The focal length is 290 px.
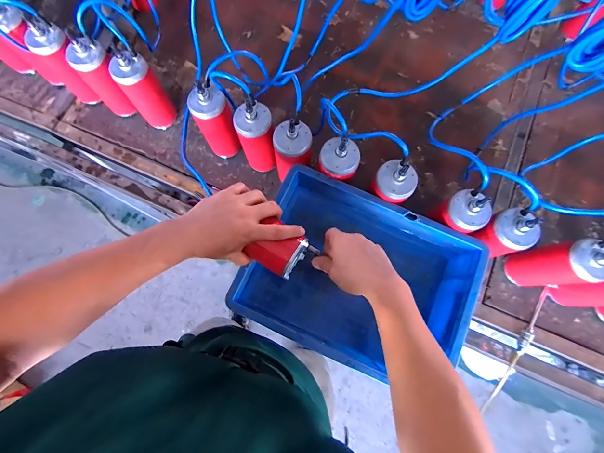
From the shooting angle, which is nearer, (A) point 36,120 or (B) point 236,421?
(B) point 236,421

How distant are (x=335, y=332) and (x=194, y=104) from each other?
539 mm

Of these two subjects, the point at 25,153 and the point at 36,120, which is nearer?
the point at 36,120

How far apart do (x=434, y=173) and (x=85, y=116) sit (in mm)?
909

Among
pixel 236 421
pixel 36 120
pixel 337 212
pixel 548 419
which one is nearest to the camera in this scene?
pixel 236 421

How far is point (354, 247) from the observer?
39.7 centimetres

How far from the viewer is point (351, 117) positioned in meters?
0.75

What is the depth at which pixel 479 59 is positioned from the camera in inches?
31.25

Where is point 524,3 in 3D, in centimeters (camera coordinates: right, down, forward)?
(29.1, -29.2, 37.7)

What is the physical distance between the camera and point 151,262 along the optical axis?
1.211 feet

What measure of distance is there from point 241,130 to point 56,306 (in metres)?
0.40

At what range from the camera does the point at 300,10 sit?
517 mm

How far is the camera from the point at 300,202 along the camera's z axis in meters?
0.62

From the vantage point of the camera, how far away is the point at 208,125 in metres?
0.63

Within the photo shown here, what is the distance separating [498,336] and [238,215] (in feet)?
3.61

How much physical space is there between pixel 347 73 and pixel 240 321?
3.453 ft

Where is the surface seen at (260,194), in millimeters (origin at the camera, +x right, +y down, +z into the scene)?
(-68, -51, 468)

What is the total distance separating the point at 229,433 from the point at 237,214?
0.26 metres

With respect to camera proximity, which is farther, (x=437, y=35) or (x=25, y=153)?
(x=25, y=153)

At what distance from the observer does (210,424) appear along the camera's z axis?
0.26m

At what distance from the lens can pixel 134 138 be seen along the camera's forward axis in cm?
74.1

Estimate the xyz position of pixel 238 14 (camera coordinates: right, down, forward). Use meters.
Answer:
(-0.180, -0.597, 0.812)

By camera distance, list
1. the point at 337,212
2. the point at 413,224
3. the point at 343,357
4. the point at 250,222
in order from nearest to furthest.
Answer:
the point at 250,222 → the point at 343,357 → the point at 413,224 → the point at 337,212
